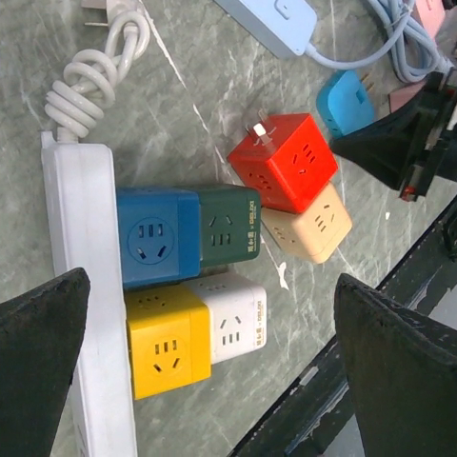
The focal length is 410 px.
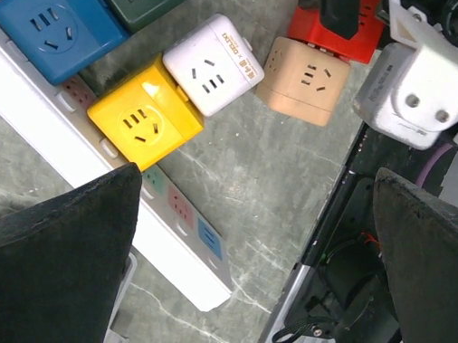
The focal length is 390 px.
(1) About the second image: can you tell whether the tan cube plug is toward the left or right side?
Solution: Right
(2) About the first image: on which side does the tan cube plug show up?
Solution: Right
